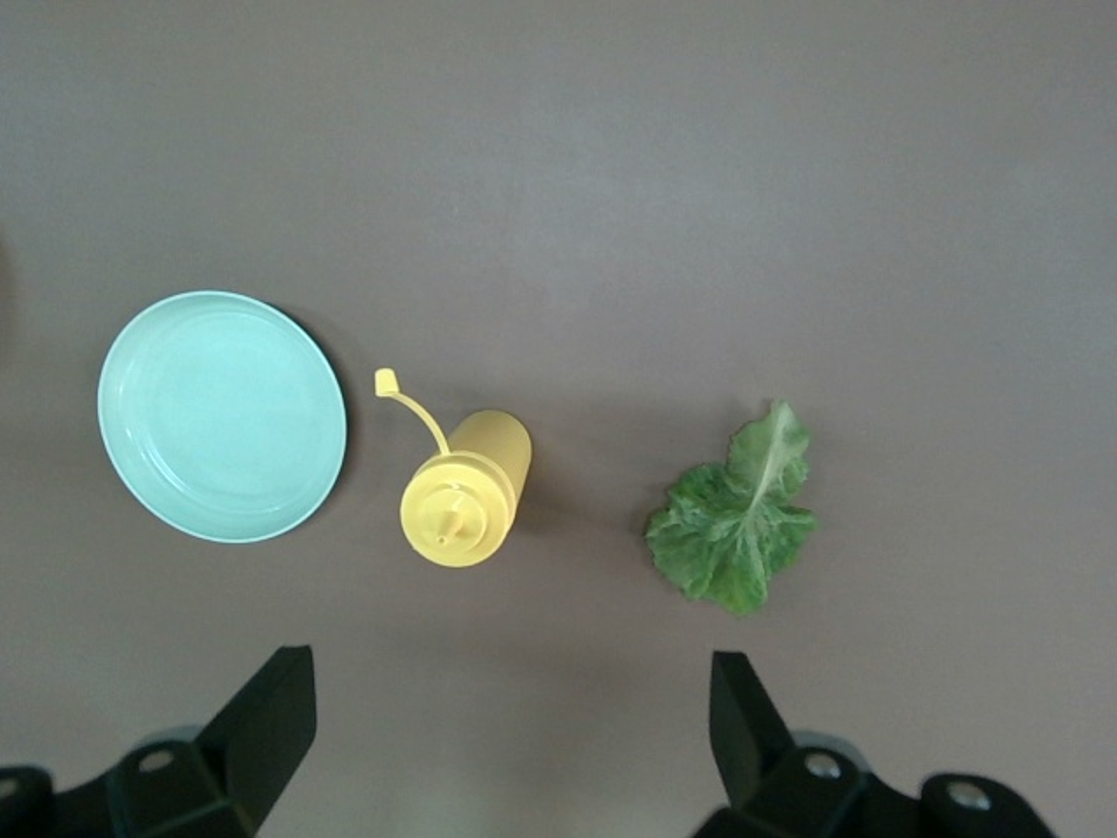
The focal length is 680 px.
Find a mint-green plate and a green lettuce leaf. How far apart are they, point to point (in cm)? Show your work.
Mint-green plate: at (219, 397), depth ≈ 53.4 cm
Green lettuce leaf: at (726, 531), depth ≈ 51.9 cm
Offset in the image plane ≈ 41.3 cm
Depth offset = 53.4 - 51.9 = 1.5 cm
Total distance = √(offset in the image plane² + depth offset²) = √(41.3² + 1.5²) = 41.3 cm
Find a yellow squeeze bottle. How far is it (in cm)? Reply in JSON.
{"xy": [459, 501], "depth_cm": 36.6}
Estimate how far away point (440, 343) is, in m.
0.523
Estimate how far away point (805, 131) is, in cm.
47.8
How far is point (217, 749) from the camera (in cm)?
11.3
